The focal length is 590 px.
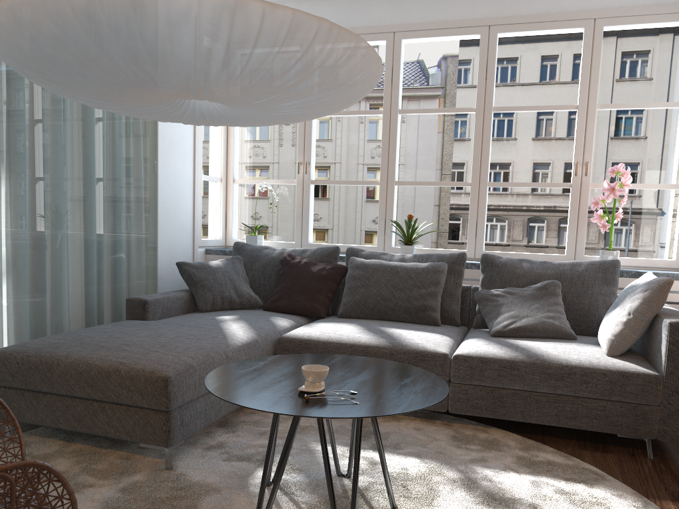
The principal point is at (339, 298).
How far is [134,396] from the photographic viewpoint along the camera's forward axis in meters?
2.35

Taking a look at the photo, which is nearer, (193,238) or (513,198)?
(193,238)

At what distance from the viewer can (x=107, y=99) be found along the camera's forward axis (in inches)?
85.9

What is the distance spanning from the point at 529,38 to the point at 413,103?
1195cm

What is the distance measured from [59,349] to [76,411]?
0.31 m

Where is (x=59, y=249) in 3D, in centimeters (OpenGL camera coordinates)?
(-154, 27, -323)

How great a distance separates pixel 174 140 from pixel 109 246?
1.02m

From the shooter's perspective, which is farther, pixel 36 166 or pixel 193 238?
pixel 193 238

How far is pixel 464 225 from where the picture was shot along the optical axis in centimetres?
5861

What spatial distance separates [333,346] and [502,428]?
98 centimetres

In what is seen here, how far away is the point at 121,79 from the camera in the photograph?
1929mm

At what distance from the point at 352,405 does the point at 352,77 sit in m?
1.16

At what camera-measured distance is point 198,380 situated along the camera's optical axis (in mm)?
2501

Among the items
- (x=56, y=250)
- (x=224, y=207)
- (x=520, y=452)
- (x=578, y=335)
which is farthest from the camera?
(x=224, y=207)

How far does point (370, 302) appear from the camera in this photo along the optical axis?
370 cm

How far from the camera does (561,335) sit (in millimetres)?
3225

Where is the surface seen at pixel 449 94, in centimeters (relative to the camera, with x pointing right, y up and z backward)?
(1068, 1987, -5705)

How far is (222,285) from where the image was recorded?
12.7 ft

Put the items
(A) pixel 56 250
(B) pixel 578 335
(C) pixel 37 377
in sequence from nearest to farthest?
(C) pixel 37 377 < (A) pixel 56 250 < (B) pixel 578 335

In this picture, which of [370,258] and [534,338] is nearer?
[534,338]

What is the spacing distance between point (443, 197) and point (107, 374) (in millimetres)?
58009

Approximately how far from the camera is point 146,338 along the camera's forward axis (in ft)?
9.27

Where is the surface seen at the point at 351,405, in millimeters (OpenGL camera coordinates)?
(37, -323, -1761)
